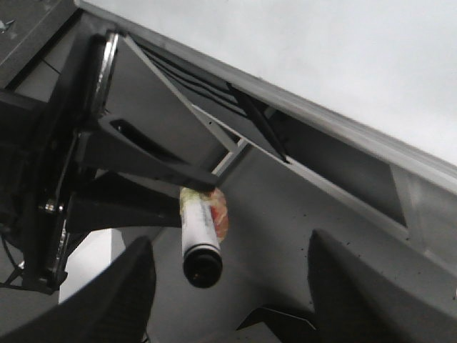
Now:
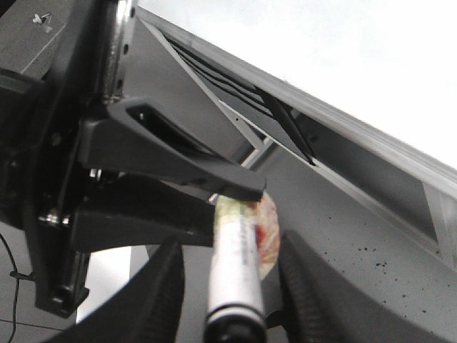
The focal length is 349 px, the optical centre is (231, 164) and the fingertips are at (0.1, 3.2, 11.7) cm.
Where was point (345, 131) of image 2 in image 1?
[319, 121]
